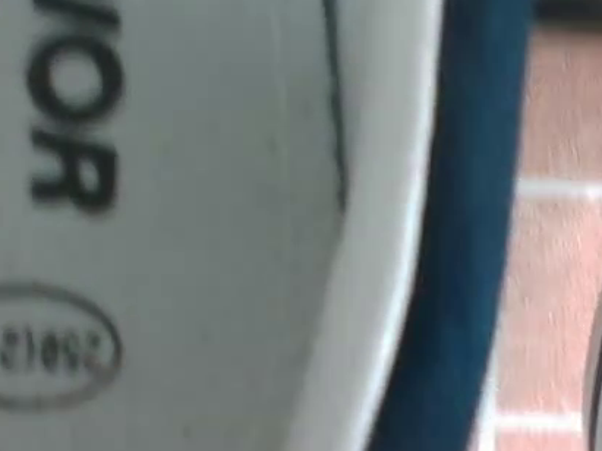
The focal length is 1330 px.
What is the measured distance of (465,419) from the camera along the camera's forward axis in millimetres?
87

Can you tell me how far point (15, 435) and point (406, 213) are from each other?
56 mm

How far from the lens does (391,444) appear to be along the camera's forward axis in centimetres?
8.6

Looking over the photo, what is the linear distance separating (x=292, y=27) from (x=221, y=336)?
1.23 inches

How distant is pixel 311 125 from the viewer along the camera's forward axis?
13.1 centimetres

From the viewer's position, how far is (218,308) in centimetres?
12.9

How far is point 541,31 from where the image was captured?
0.240 metres

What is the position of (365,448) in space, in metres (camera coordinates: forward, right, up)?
(0.086, 0.004, -0.014)

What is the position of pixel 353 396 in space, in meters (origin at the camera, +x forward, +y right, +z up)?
(0.086, 0.003, -0.011)

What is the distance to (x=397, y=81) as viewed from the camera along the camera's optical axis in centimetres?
8.8

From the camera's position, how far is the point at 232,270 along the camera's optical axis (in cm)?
13.0

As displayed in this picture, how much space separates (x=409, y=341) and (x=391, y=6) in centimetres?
2.3

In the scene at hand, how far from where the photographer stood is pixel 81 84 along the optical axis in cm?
12.9

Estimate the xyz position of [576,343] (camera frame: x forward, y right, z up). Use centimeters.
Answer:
(24.0, 5.0, -2.1)

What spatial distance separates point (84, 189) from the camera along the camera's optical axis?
0.422ft
